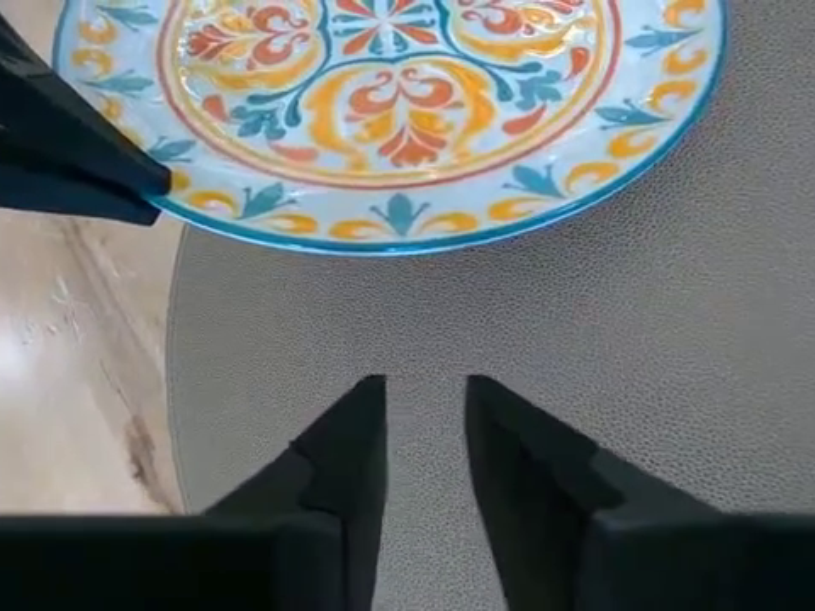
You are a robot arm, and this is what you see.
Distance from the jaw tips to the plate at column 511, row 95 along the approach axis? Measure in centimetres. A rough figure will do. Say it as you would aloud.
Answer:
seven centimetres
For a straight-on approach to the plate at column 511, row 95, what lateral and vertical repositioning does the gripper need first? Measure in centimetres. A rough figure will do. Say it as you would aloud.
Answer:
right by three centimetres, up by six centimetres
